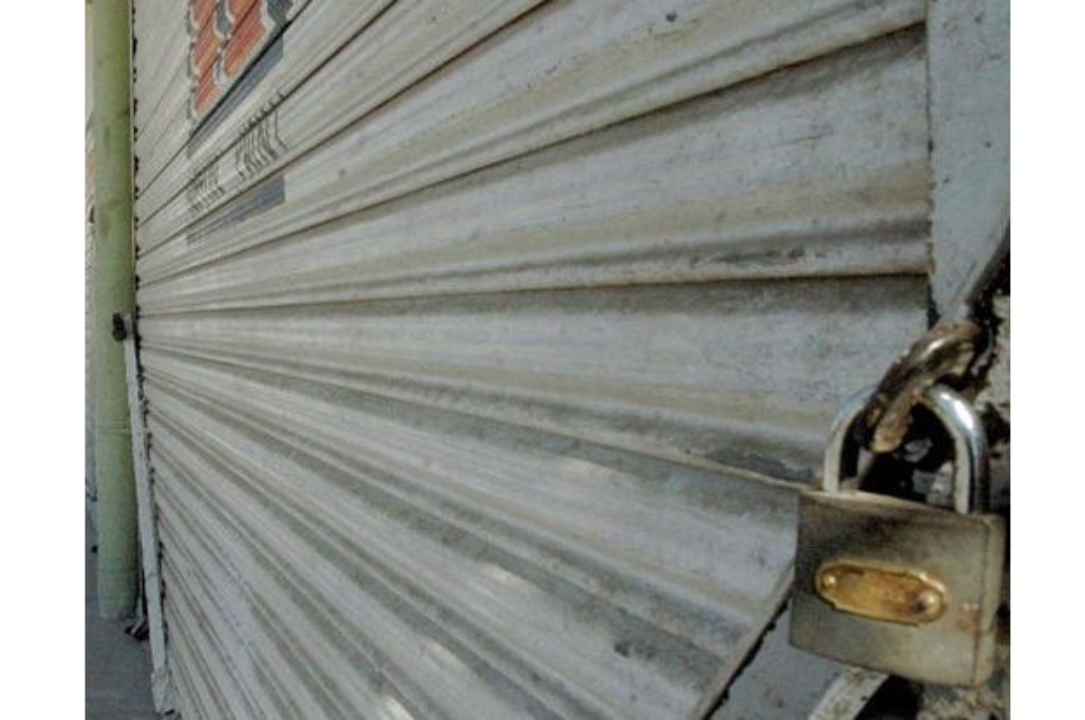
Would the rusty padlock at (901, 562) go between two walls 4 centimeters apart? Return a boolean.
false
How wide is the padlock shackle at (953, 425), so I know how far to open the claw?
4 centimeters
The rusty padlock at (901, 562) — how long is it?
7 centimeters
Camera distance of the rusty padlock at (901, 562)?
36 centimeters
